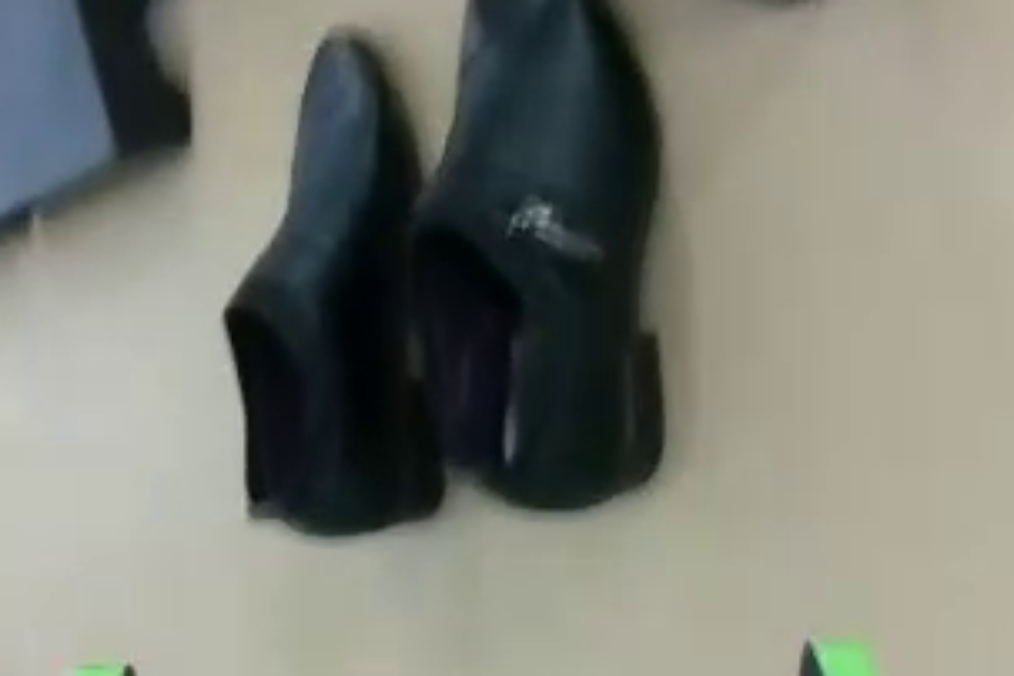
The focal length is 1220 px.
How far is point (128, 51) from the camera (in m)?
0.760
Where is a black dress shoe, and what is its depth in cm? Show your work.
Pixel: (537, 205)
Edge pixels: (415, 224), (649, 221)
Span in pixels = sqrt((649 - 415)**2 + (224 - 221)**2) = 234 px
Real span ~ 10.1 cm
Depth = focal length * real span / span in pixels = 1220 * 10.1 / 234 = 52.7 cm
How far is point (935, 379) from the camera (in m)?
0.444
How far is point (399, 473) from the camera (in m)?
0.593
